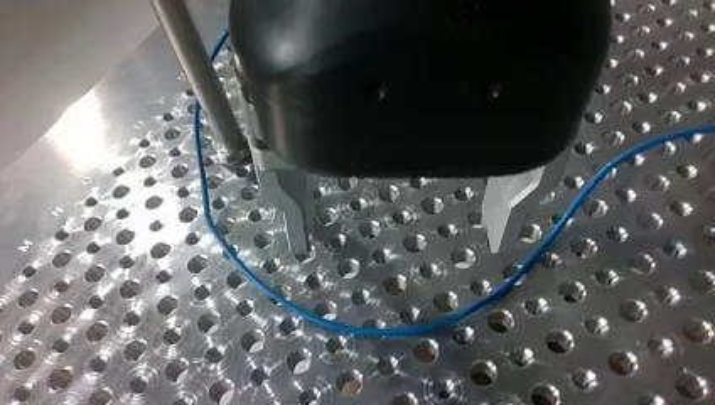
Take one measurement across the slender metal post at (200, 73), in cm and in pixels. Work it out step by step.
Real size ≈ 1.1 cm
Opposite edges: (188, 80), (213, 68)
Apparent size = √((213 - 188)² + (80 - 68)²) = 28 px
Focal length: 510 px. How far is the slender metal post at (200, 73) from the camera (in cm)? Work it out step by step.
Distance from the camera = focal length · real size / apparent size = 510 · 1.1 / 28 = 20.0 cm
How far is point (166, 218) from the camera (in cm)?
23.1
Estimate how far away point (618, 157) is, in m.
0.22
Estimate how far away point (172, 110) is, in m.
0.28
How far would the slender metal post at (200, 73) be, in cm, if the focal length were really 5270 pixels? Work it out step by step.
Distance from the camera = focal length · real size / apparent size = 5270 · 1.1 / 28 = 207.0 cm
